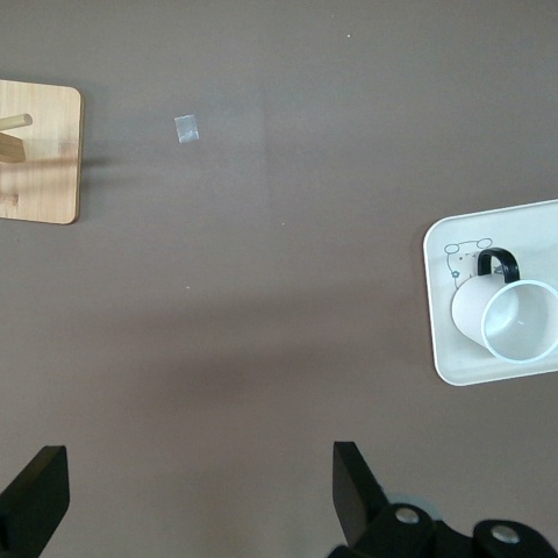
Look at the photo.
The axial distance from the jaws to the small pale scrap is 39.4 cm.
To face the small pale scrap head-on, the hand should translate 4.3 cm left and 20.9 cm up.
